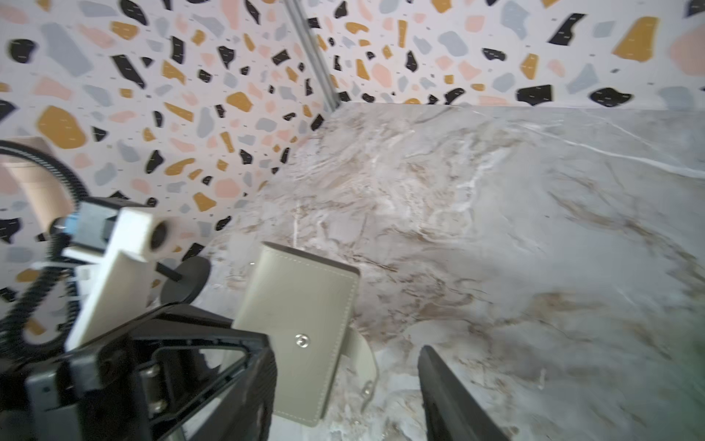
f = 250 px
Would you say the grey-taupe card holder located at (302, 288) is less than 200 mm from the gripper's fingertips? (Y/N)
=> Y
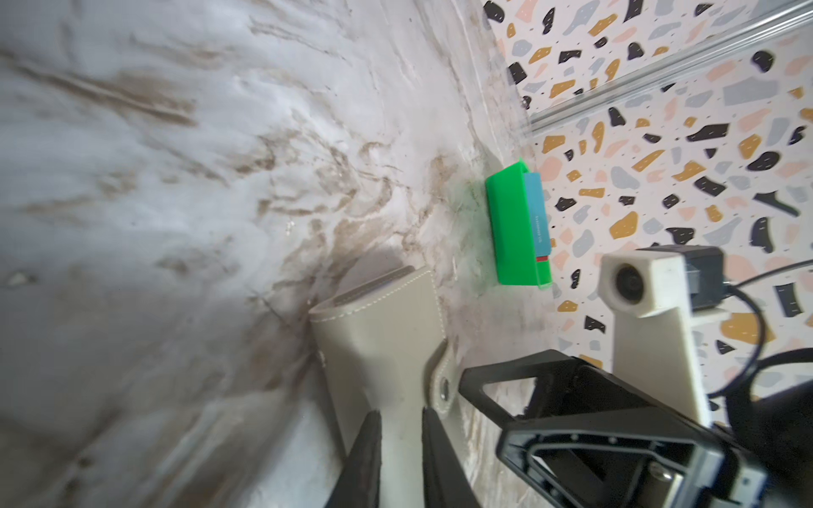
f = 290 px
Would you say the green tray located at (521, 270) is less than 110 mm from the gripper's fingertips? (Y/N)
=> N
